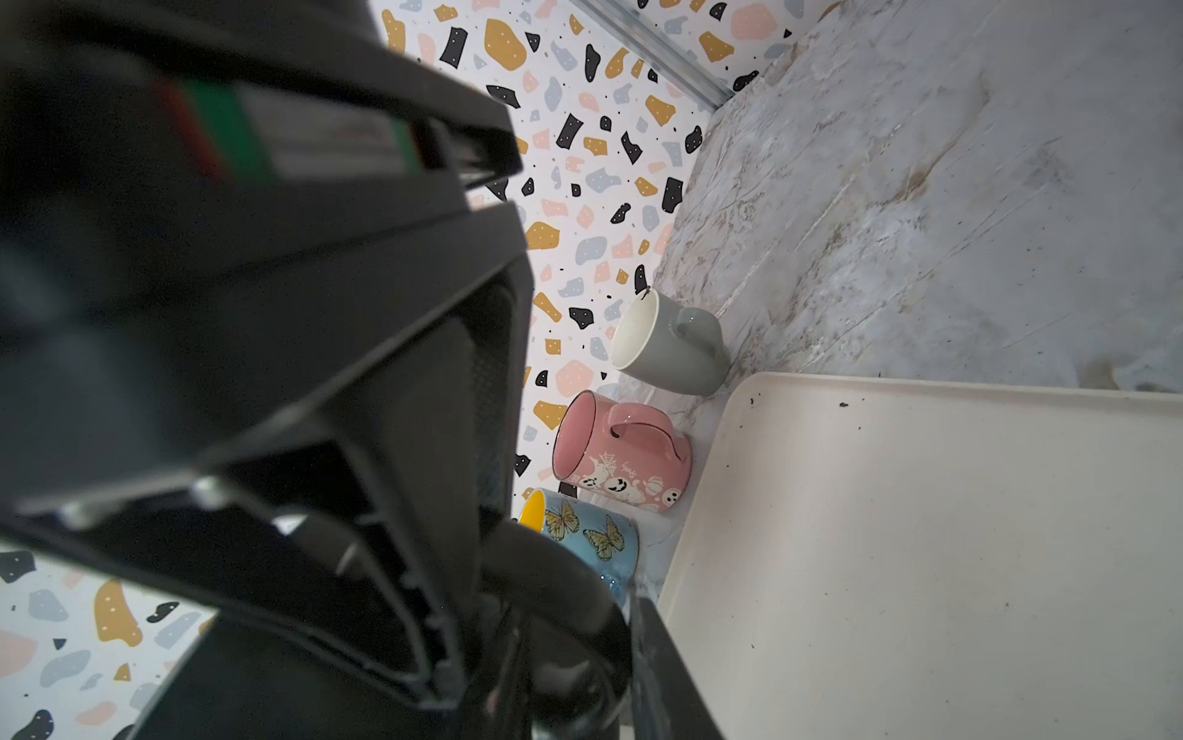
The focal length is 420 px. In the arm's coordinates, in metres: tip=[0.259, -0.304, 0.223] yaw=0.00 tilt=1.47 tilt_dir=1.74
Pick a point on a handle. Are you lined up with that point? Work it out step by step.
Handle: at (562, 596)
Going straight down, the gripper lands at: (580, 629)
Error right in the picture ≈ 0.012 m (as if seen from straight overhead; perspective puts the point's pixel left of the landing spot)
Error up in the picture ≈ 0.000 m
Picture right, in the arm's axes = (cos(yaw), sin(yaw)) = (cos(0.00), sin(0.00)) = (1.000, 0.000)
Picture up, in the arm's axes = (-sin(yaw), cos(yaw)) = (0.000, 1.000)
Move = error right × picture right + error up × picture up = 0.012 × (1.000, 0.000) + 0.000 × (0.000, 1.000) = (0.012, 0.000) m
New position = tip + move = (0.259, -0.304) + (0.012, 0.000) = (0.271, -0.304) m
Distance to move = √(0.012² + 0.000²) = 0.012 m
Lined up (within 0.02 m)? 0.012 < 0.02, so yes
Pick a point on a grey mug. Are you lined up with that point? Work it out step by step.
Grey mug: at (669, 346)
Going straight down, the gripper lands at: (580, 629)
Error right in the picture ≈ -0.047 m (as if seen from straight overhead; perspective puts the point's pixel right of the landing spot)
Error up in the picture ≈ 0.272 m
Picture right, in the arm's axes = (cos(yaw), sin(yaw)) = (cos(0.00), sin(0.00)) = (1.000, 0.000)
Picture up, in the arm's axes = (-sin(yaw), cos(yaw)) = (0.000, 1.000)
Move = error right × picture right + error up × picture up = -0.047 × (1.000, 0.000) + 0.272 × (0.000, 1.000) = (-0.047, 0.272) m
New position = tip + move = (0.259, -0.304) + (-0.047, 0.272) = (0.212, -0.032) m
Distance to move = √((-0.047)² + 0.272²) = 0.276 m
Lined up (within 0.02 m)? 0.276 ≥ 0.02, so no
